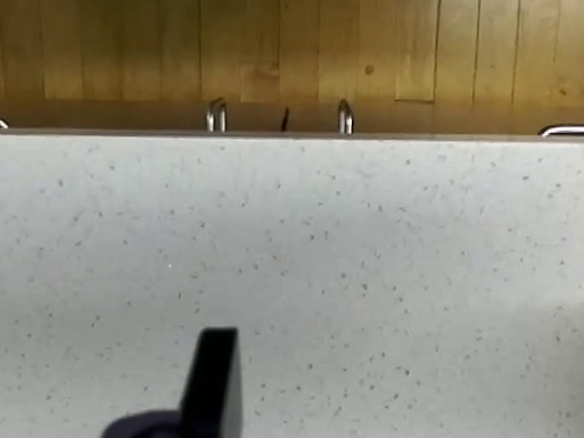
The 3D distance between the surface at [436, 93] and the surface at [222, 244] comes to 40.5 in.
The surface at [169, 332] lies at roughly 16.7 in from the camera.
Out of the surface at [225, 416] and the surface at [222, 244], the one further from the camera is the surface at [222, 244].
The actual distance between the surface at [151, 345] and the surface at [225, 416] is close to 12.1 in.
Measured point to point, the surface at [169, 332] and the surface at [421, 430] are 5.6 in apart.
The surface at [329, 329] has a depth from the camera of 16.8 in.
